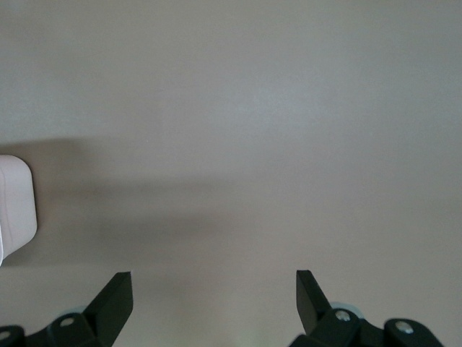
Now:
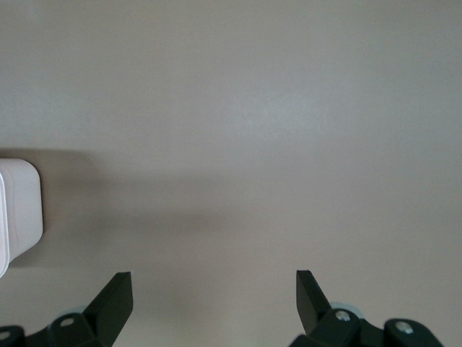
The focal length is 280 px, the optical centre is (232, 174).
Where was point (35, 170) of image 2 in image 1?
[26, 165]
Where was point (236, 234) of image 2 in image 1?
[232, 223]
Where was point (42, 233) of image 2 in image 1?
[37, 231]
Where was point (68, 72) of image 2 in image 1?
[56, 66]
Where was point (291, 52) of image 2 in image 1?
[280, 37]
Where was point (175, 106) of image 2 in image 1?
[166, 96]
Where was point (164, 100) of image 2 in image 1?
[154, 90]
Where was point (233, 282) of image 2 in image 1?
[231, 271]
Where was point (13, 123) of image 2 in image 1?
[1, 119]
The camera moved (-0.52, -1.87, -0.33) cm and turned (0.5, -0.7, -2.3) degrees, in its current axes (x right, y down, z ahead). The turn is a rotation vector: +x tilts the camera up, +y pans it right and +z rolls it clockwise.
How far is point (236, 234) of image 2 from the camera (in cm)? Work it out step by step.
Same point in image 1: (232, 223)
Lens distortion: small
Corrected for the turn = (232, 223) rotated by (-0.5, 0.7, 2.3) degrees = (233, 226)
Parallax in y = 226 - 234 = -8 px, too small to triangulate
Depth by eye ≈ 61.4 cm
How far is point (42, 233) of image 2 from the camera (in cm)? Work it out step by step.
Same point in image 1: (37, 231)
Lens distortion: small
Corrected for the turn = (37, 231) rotated by (-0.5, 0.7, 2.3) degrees = (40, 225)
Parallax in y = 225 - 233 = -8 px, too small to triangulate
Depth by eye ≈ 61.3 cm
